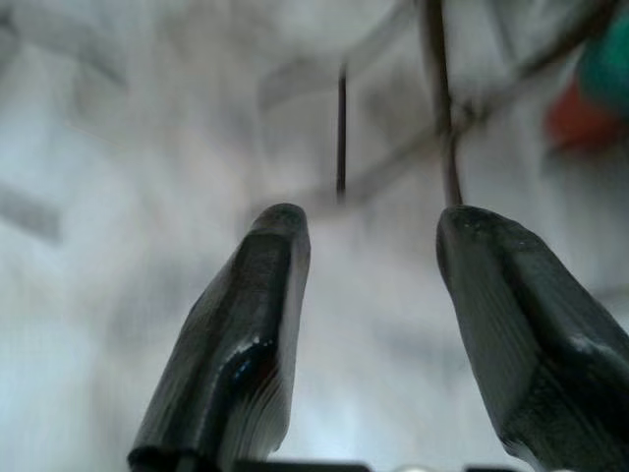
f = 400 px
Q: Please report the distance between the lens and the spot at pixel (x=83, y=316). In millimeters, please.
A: Roughly 772 millimeters.
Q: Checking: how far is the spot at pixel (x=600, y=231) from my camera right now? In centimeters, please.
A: About 101 centimeters.
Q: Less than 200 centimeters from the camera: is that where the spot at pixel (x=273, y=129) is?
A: Yep.
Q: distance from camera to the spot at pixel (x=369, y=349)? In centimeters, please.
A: It's 79 centimeters away.
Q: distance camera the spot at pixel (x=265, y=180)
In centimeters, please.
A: Somewhere near 93 centimeters.
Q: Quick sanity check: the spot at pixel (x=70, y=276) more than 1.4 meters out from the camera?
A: Nope.
